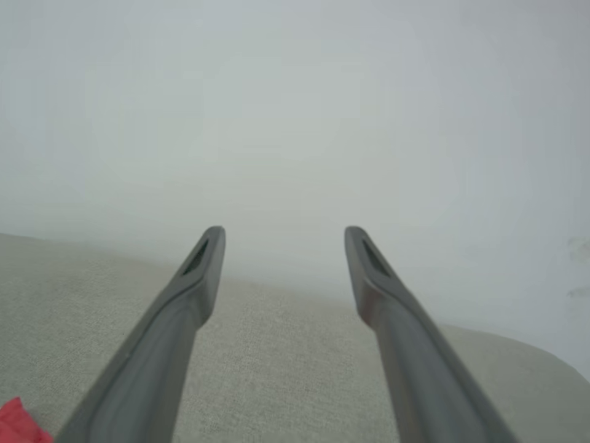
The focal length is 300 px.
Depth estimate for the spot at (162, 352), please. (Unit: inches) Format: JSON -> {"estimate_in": 2.5}
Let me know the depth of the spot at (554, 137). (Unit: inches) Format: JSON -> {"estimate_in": 19.0}
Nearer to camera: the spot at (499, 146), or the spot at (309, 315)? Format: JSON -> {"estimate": "spot at (309, 315)"}
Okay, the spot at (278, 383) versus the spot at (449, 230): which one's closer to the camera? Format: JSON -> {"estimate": "spot at (278, 383)"}
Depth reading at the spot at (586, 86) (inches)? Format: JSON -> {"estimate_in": 17.8}
